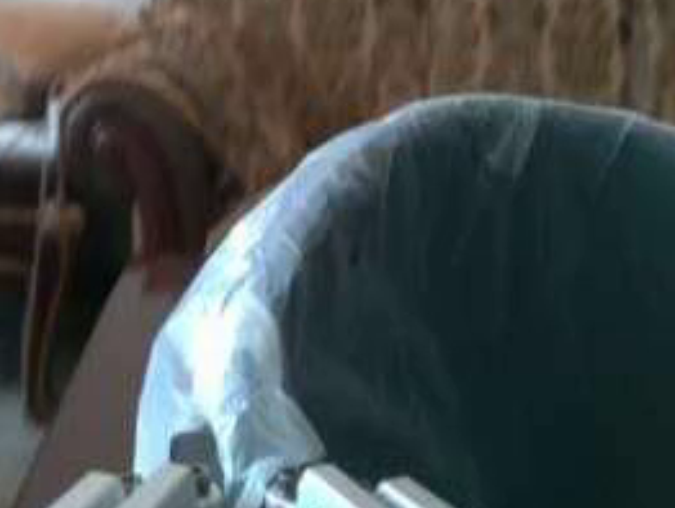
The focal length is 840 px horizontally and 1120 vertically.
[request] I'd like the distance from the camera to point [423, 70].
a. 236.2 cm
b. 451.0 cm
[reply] a.
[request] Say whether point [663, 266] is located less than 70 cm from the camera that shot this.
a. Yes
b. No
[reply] a.
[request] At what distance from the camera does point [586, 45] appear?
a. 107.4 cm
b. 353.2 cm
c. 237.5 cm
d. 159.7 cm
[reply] c.
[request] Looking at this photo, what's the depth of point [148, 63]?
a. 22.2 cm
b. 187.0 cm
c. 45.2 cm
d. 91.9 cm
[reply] b.
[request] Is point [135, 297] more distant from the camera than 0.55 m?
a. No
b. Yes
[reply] b.
